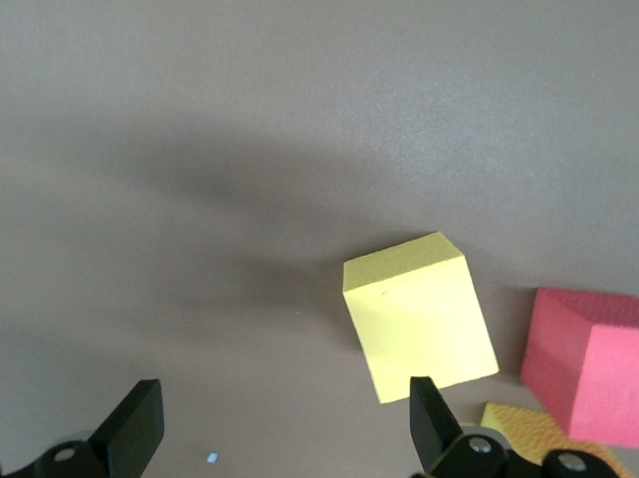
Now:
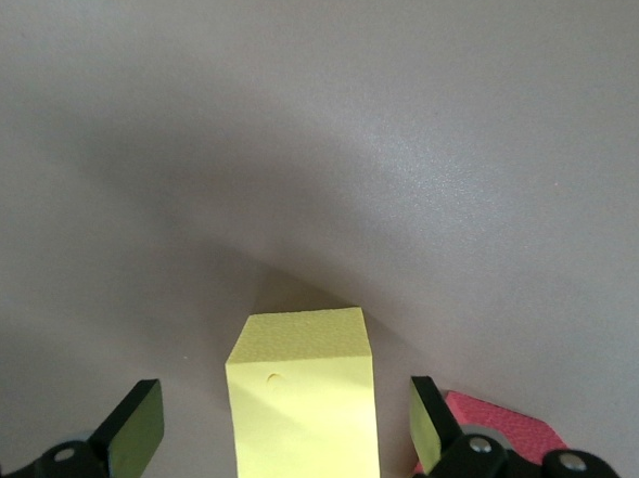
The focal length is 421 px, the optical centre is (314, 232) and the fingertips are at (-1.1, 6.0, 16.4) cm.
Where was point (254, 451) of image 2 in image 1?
[383, 360]
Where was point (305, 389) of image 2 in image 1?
[414, 296]
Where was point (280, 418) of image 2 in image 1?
[399, 327]
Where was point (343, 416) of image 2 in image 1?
[452, 310]
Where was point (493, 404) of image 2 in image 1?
[581, 291]
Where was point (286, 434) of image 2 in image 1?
[407, 337]
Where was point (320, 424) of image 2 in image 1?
[434, 322]
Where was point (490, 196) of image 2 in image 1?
[533, 102]
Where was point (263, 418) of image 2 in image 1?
[384, 331]
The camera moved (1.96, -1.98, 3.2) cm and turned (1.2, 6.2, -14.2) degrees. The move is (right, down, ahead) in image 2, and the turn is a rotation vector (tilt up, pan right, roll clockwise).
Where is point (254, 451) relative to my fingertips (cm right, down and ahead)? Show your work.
In image 1: (383, 360)
Lens distortion: small
With the camera's turn undone = (383, 360) rotated by (-1.2, -6.2, 14.2) degrees = (303, 376)
Parallax in y = 376 - 451 = -75 px
Pixels from centre = 376 - 232 = 144 px
Depth = (focal length × move down - pixels from centre × move ahead) / parallax = (421 × (-1.98) - 144 × 3.2) / (-75) = (-833.58 - 460.8) / (-75) = -1294.38 / (-75) = 17.3 cm
Right of the camera = (x - centre x) × depth / focal length = (254 - 314) × 17.3 / 421 = -2.5 cm
Down from the camera = (y - centre y) × depth / focal length = (451 - 232) × 17.3 / 421 = 9.0 cm
Offset = (right, down, depth) - fingertips = (-2.5, 9.0, 17.3) - (-1.1, 6.0, 16.4) = (-1.4, 3.0, 0.9) cm
Is that point where the fingertips would close? no
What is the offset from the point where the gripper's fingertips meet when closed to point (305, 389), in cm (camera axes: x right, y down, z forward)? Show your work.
In image 1: (414, 296)
Lens distortion: small
With the camera's turn undone = (414, 296) rotated by (-1.2, -6.2, 14.2) degrees = (348, 321)
Parallax in y = 321 - 389 = -68 px
Pixels from centre = 321 - 232 = 89 px
Depth = (focal length × move down - pixels from centre × move ahead) / parallax = (421 × (-1.98) - 89 × 3.2) / (-68) = (-833.58 - 284.8) / (-68) = -1118.38 / (-68) = 16.4 cm
Right of the camera = (x - centre x) × depth / focal length = (305 - 314) × 16.4 / 421 = -0.4 cm
Down from the camera = (y - centre y) × depth / focal length = (389 - 232) × 16.4 / 421 = 6.1 cm
Offset = (right, down, depth) - fingertips = (-0.4, 6.1, 16.4) - (-1.1, 6.0, 16.4) = (0.7, 0.1, 0.0) cm
Is that point where the fingertips would close? yes
